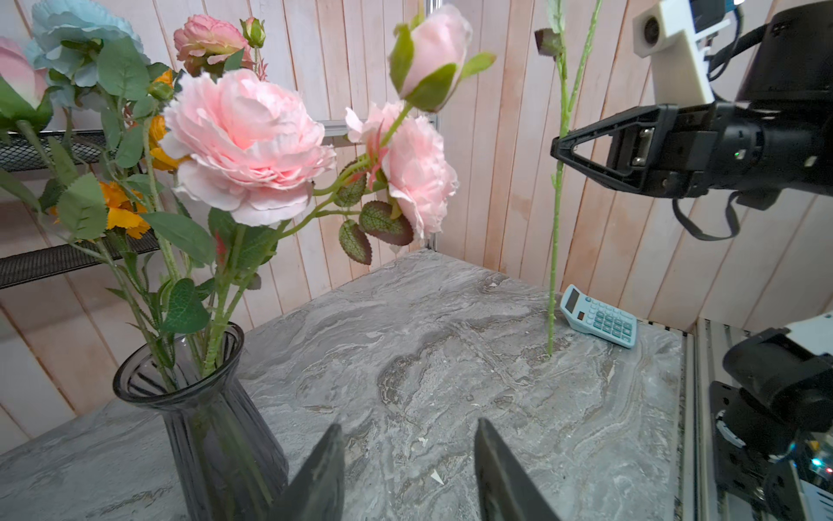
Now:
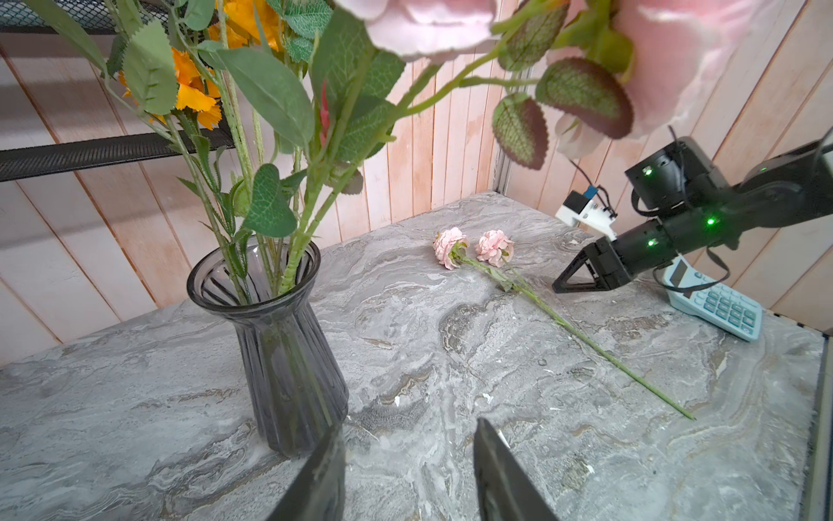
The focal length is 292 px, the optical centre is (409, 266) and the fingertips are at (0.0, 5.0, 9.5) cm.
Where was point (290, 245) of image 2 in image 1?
[209, 333]
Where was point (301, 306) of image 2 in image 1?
[228, 383]
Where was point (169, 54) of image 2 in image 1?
[100, 190]
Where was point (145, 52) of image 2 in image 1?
[78, 196]
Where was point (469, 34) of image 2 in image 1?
[291, 211]
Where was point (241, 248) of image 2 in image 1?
[169, 341]
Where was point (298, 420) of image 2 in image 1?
[235, 506]
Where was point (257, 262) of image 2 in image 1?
[185, 351]
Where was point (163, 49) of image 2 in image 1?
[95, 192]
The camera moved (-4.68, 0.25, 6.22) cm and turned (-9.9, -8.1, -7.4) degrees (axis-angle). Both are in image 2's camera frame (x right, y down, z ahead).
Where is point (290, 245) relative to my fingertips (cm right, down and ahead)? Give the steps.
Match in image 1: (209, 333)
Lens distortion: small
Corrected for the turn = (209, 333) rotated by (9.9, 8.1, 7.4) degrees = (264, 257)
Parallax in x = 264 - 290 = -26 px
Pixels from centre = 264 - 409 = -145 px
Depth = (focal length * move right - pixels from centre * move ahead) / parallax = (292 * (-4.68) - (-145) * 6.22) / (-26) = (-1366.56 - (-901.9)) / (-26) = -464.66 / (-26) = 17.9 cm
Right of the camera = (x - centre x) * depth / focal length = (290 - 409) * 17.9 / 292 = -7.3 cm
Down from the camera = (y - centre y) * depth / focal length = (245 - 266) * 17.9 / 292 = -1.3 cm
From the fingertips = (right, down, depth) - fingertips = (-7.3, -1.3, 17.9) - (0.0, 5.0, 9.5) = (-7.3, -6.3, 8.4) cm
Between the fingers? no
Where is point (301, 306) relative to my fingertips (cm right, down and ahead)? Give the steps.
Match in image 1: (228, 383)
Lens distortion: small
Corrected for the turn = (228, 383) rotated by (9.9, 8.1, 7.4) degrees = (278, 303)
Parallax in x = 278 - 301 = -23 px
Pixels from centre = 278 - 409 = -131 px
Depth = (focal length * move right - pixels from centre * move ahead) / parallax = (292 * (-4.68) - (-131) * 6.22) / (-23) = (-1366.56 - (-814.82)) / (-23) = -551.74 / (-23) = 24.0 cm
Right of the camera ~ -8.9 cm
Down from the camera ~ 3.1 cm
From the fingertips = (right, down, depth) - fingertips = (-8.9, 3.1, 24.0) - (0.0, 5.0, 9.5) = (-8.9, -1.9, 14.5) cm
Between the fingers? no
